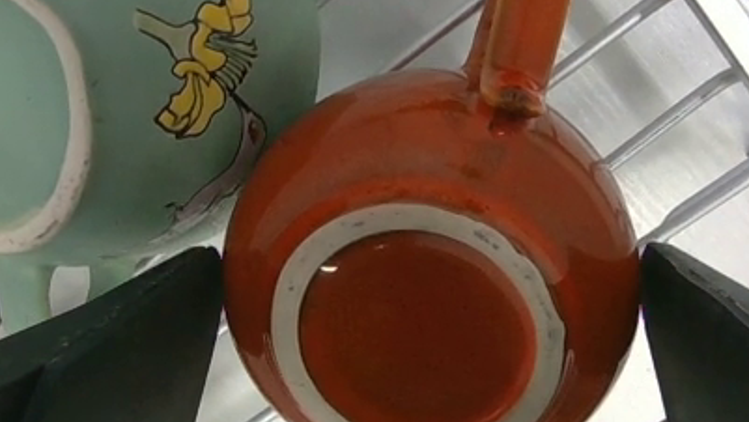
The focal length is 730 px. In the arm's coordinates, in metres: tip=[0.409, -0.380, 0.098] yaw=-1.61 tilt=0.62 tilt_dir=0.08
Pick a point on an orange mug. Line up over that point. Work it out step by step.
Orange mug: pixel (434, 262)
Spot straight below the gripper: (428, 265)
Error right in the picture: about 0.003 m
Error up in the picture: about 0.014 m
Picture right, in the arm's axes = (cos(yaw), sin(yaw)) = (cos(-1.61), sin(-1.61)) = (-0.039, -0.999)
Picture up, in the arm's axes = (-sin(yaw), cos(yaw)) = (0.999, -0.039)
Move = error right * picture right + error up * picture up = 0.003 * (-0.039, -0.999) + 0.014 * (0.999, -0.039) = (0.014, -0.004) m
New position = tip + move = (0.409, -0.380) + (0.014, -0.004) = (0.423, -0.384) m
Distance to move = sqrt(0.014^2 + (-0.004)^2) = 0.015 m
Lined up before the move (within 0.02 m)? 0.015 < 0.02, so yes
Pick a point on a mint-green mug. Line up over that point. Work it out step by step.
Mint-green mug: pixel (81, 58)
Spot straight below the gripper: (428, 265)
Error right in the picture: about -0.052 m
Error up in the picture: about 0.045 m
Picture right, in the arm's axes = (cos(yaw), sin(yaw)) = (cos(-1.61), sin(-1.61)) = (-0.039, -0.999)
Picture up, in the arm's axes = (-sin(yaw), cos(yaw)) = (0.999, -0.039)
Move = error right * picture right + error up * picture up = -0.052 * (-0.039, -0.999) + 0.045 * (0.999, -0.039) = (0.047, 0.050) m
New position = tip + move = (0.409, -0.380) + (0.047, 0.050) = (0.456, -0.330) m
Distance to move = sqrt(0.047^2 + 0.050^2) = 0.069 m
Lined up before the move (within 0.02 m)? 0.069 >= 0.02, so no
